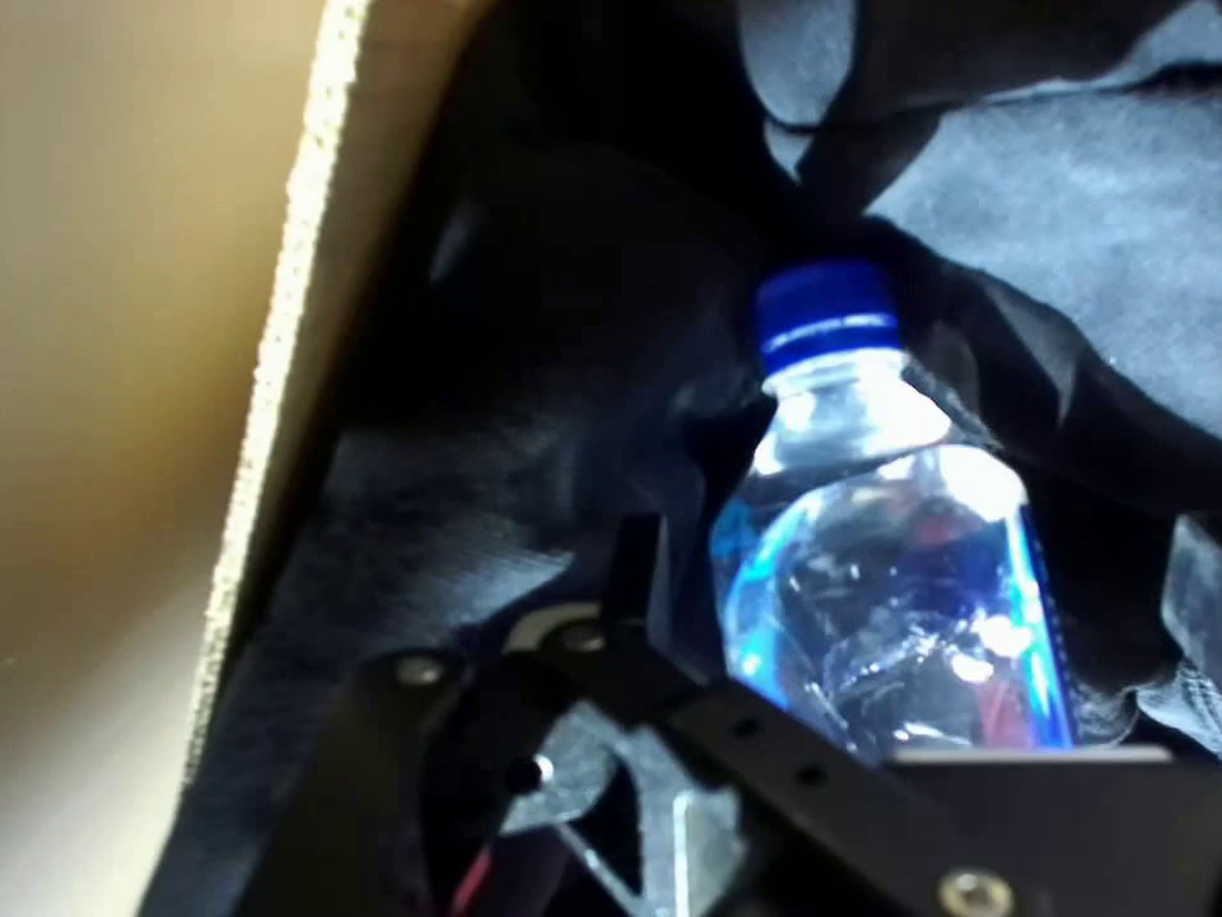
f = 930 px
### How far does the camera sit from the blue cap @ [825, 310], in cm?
17.1

